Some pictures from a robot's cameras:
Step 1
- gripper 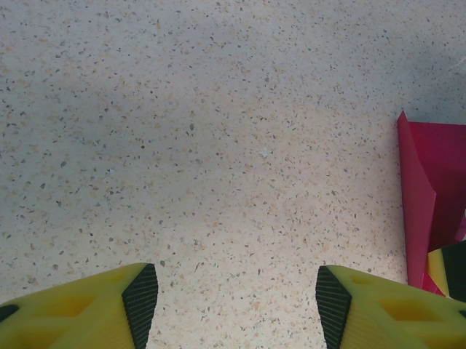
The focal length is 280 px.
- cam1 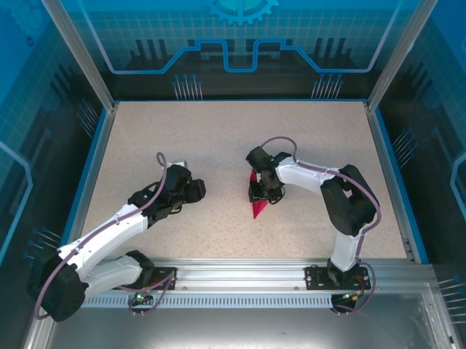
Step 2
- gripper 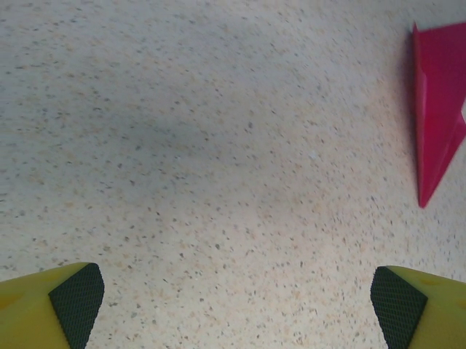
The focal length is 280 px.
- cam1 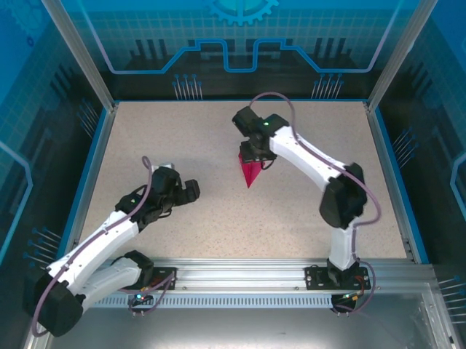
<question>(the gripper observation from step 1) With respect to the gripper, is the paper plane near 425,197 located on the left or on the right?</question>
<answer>Right.</answer>
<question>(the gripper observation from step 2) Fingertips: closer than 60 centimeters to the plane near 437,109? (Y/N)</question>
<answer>Y.</answer>
